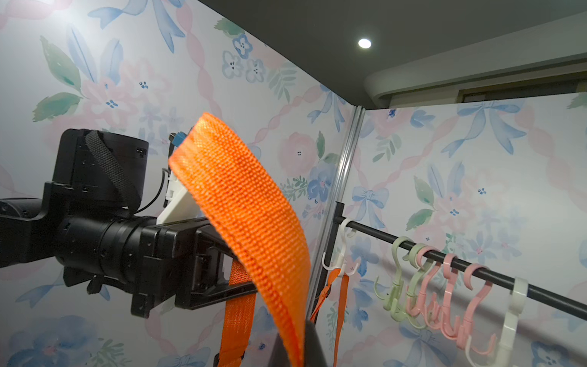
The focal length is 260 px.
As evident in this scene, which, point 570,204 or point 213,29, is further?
point 213,29

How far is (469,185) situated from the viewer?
1.996 ft

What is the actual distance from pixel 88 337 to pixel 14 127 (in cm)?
44.8

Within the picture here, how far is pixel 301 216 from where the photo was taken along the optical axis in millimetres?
878

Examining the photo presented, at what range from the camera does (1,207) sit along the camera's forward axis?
0.236 m

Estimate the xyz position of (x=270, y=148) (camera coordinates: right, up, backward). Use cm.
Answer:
(-6.6, 9.7, -76.9)

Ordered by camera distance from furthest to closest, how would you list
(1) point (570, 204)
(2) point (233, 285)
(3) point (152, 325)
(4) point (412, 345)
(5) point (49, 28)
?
(3) point (152, 325), (4) point (412, 345), (5) point (49, 28), (1) point (570, 204), (2) point (233, 285)

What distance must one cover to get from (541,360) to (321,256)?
593 millimetres

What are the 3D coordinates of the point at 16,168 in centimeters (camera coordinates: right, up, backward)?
(-52.6, 2.6, -50.8)

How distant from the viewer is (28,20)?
490mm

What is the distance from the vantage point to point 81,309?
0.592 m

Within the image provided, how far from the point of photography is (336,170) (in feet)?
3.074

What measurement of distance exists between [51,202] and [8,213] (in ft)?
0.107

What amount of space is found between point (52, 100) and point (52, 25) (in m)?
0.129

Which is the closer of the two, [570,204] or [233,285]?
[233,285]

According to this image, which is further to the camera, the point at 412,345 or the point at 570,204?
the point at 412,345

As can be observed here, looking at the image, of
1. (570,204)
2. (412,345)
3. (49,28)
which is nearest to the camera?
(570,204)

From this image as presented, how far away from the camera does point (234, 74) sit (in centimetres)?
67.5

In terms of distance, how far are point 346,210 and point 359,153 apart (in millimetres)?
196

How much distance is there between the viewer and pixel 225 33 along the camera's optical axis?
0.648 metres

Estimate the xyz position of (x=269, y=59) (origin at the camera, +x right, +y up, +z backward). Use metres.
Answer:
(-0.065, 0.319, -0.718)

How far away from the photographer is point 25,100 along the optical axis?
0.503 meters

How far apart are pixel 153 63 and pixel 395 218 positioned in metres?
0.720
